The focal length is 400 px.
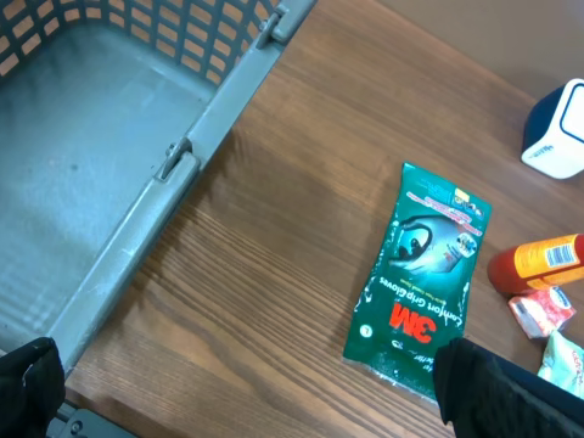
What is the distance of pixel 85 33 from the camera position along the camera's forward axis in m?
0.472

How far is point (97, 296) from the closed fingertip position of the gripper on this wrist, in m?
0.077

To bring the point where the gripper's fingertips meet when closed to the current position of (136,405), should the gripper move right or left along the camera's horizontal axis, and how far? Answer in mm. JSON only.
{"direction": "left", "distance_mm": 141}

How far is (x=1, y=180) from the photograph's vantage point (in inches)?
15.04

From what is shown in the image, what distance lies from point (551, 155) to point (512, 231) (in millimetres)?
137

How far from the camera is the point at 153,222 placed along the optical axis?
0.513 ft

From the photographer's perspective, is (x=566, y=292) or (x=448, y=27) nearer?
(x=566, y=292)

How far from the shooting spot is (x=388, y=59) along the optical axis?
2.132 feet

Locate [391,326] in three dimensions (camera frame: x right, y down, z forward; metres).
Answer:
(0.114, 0.126, 0.473)

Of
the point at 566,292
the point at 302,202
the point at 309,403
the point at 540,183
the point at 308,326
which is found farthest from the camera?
the point at 540,183

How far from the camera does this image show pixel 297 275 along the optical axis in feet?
1.544

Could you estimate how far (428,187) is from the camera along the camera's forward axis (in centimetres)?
55.1

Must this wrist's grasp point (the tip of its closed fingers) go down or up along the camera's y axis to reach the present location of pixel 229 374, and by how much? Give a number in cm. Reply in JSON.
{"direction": "down", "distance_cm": 12.9}

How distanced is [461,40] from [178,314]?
64.5cm

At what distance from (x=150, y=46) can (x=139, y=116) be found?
0.313 ft

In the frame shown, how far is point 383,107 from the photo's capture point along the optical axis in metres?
0.609

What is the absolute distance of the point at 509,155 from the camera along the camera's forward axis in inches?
25.96

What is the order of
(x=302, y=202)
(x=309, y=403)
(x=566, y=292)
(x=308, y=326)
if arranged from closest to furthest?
(x=309, y=403), (x=308, y=326), (x=302, y=202), (x=566, y=292)

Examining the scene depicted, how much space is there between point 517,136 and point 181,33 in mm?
554

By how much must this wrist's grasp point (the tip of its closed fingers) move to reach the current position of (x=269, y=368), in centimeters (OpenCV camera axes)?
(-1.5, 12.7, 32.9)

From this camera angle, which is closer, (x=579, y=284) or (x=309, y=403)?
(x=309, y=403)

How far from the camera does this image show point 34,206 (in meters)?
0.384

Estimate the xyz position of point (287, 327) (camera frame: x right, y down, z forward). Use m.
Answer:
(-0.006, 0.123, 0.445)

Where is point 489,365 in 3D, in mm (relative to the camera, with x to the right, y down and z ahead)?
(39, 29, 82)

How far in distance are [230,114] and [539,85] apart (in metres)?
0.709

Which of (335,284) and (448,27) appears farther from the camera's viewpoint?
(448,27)
